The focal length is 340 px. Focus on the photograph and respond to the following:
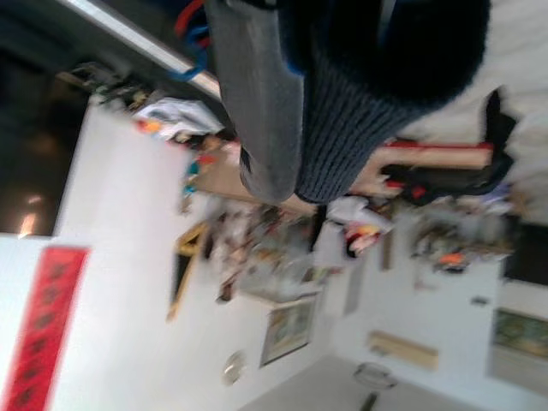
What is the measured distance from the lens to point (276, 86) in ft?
0.28

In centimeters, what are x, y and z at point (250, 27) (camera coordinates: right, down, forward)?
(-0.5, -3.9, 7.3)

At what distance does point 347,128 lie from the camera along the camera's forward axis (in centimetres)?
9.7

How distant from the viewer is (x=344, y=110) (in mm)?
90

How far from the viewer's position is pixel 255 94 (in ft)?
0.29

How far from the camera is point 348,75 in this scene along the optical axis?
83 mm

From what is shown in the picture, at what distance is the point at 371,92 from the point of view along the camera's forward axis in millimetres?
117

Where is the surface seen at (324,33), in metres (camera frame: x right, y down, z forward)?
(0.011, -0.039, 0.076)

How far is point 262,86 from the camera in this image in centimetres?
8.5

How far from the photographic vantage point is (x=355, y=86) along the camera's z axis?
0.294 ft

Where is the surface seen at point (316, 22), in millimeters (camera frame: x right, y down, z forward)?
(9, -41, 74)

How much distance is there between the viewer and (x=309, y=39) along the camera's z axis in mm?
77
